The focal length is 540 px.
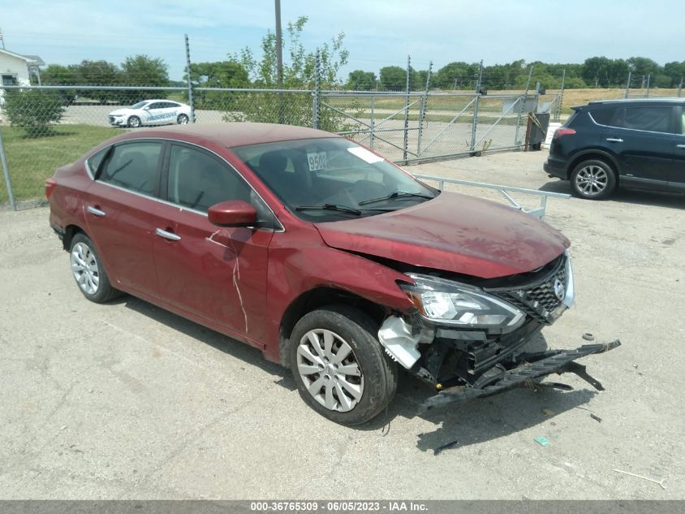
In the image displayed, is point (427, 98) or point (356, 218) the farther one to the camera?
point (427, 98)

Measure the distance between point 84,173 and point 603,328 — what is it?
4.78m

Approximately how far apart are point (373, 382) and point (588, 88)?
5030cm

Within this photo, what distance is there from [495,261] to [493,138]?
17739 mm

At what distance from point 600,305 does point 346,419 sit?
122 inches

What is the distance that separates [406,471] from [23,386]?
271 cm

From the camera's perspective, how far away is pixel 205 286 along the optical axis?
3841mm

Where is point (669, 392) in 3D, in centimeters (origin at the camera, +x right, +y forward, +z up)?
(223, 371, -92)

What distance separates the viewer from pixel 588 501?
2.73 metres

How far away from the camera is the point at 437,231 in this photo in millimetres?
3275

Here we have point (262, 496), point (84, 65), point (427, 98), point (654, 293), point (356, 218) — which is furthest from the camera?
point (84, 65)

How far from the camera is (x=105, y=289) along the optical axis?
16.3ft

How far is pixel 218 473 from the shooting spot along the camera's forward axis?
9.61ft

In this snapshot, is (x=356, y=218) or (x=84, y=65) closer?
(x=356, y=218)

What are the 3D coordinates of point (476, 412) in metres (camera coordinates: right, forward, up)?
(0.86, 3.50, -1.00)

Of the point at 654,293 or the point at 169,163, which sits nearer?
the point at 169,163

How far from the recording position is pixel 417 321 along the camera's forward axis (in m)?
2.84

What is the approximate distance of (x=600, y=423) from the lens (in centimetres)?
338

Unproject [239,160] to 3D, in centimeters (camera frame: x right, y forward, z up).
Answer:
(-70, 372, 66)

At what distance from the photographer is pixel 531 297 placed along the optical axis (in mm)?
3062

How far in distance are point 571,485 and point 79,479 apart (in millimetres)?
2596

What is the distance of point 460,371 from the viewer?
300 centimetres

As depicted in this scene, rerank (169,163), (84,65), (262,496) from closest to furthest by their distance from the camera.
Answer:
(262,496)
(169,163)
(84,65)
